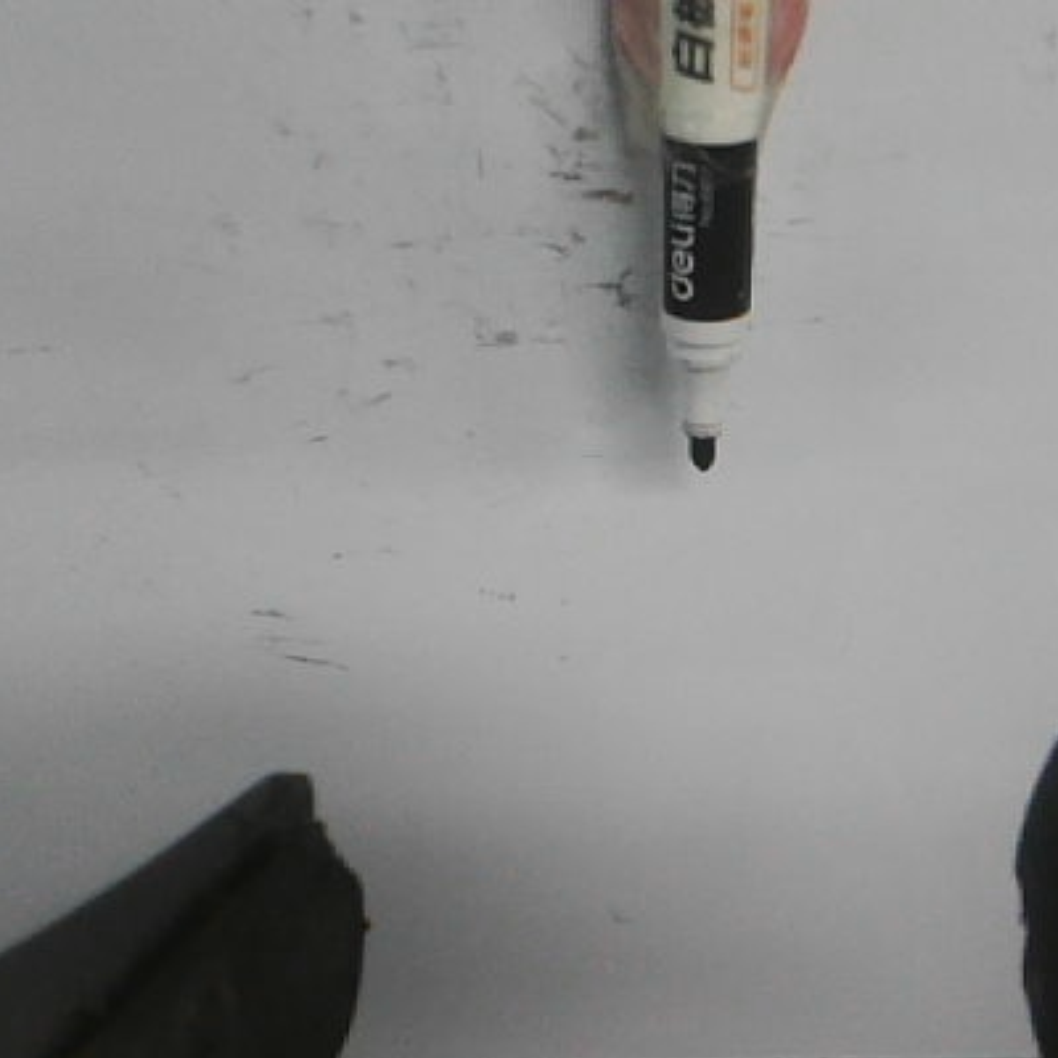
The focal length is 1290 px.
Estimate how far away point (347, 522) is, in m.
0.26
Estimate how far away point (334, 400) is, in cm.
24.2
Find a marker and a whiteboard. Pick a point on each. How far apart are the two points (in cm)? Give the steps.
Marker: at (715, 93), depth ≈ 18.8 cm
Whiteboard: at (260, 448), depth ≈ 24.8 cm
Difference in the image plane ≈ 9.7 cm
Depth difference = 24.8 - 18.8 = 6.0 cm
Total distance = √(difference in the image plane² + depth difference²) = √(9.7² + 6.0²) = 11.4 cm
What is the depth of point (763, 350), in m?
0.24
